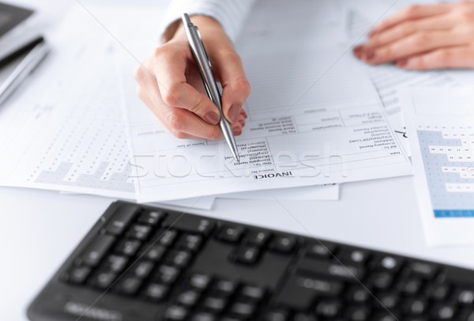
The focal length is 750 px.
> From where this photo was taken, how far away is the keyboard key seen at 331,269 in inches? Tell me briefly.
Maybe 18.3 inches.
> So how long's the silver ballpoint pen seen at 208,78 in inches? Answer in a sentence.
I'd guess 5.0 inches.
> How long does the keyboard key seen at 331,269 measure from end to end in inches? Tell me briefly.
About 1.6 inches, I think.
